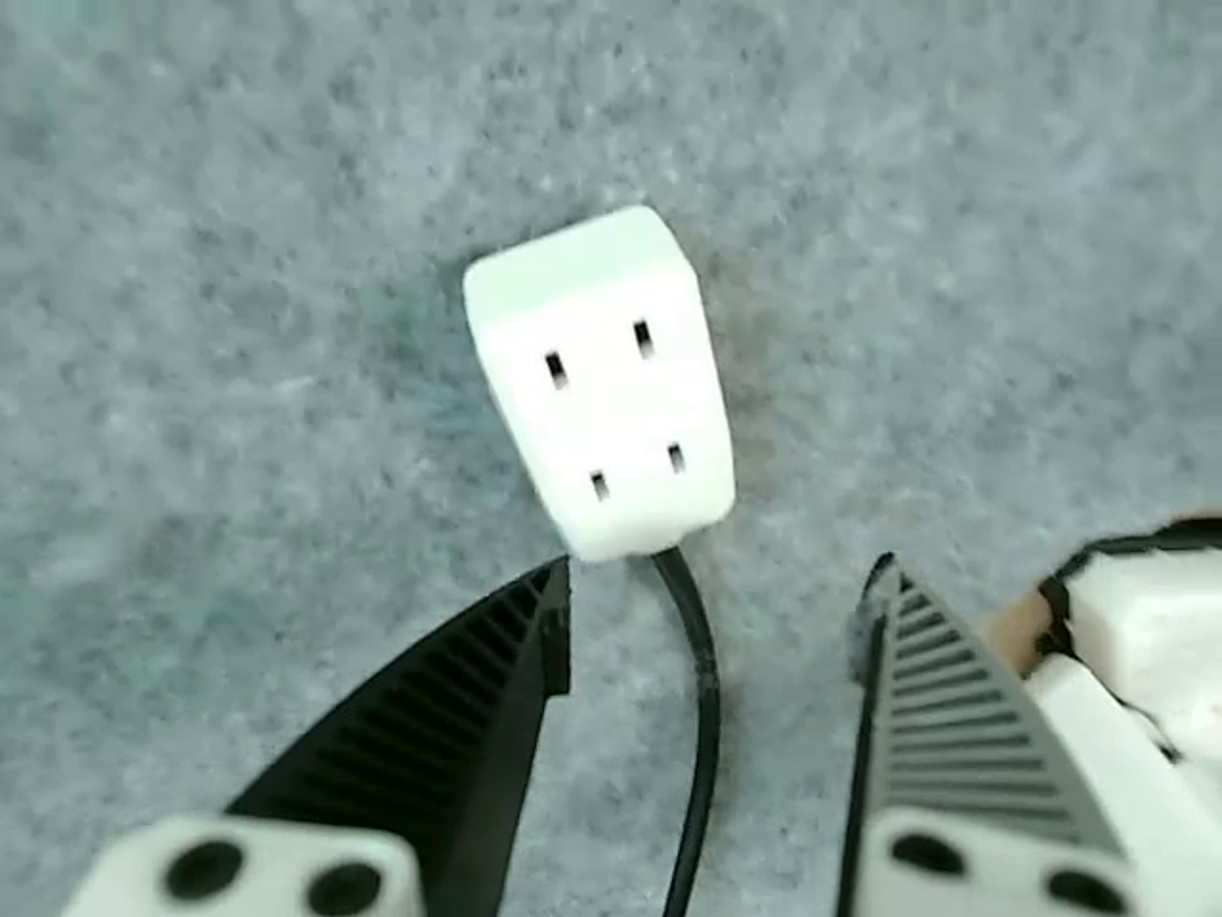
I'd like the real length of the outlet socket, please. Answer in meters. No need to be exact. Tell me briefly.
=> The estimated length of the outlet socket is 0.05 meters.
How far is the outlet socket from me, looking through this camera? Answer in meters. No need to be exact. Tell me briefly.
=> In camera coordinates, the outlet socket has a depth of 0.11 meters.
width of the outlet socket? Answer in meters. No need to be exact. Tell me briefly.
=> The width across the outlet socket works out to 0.03 meters.
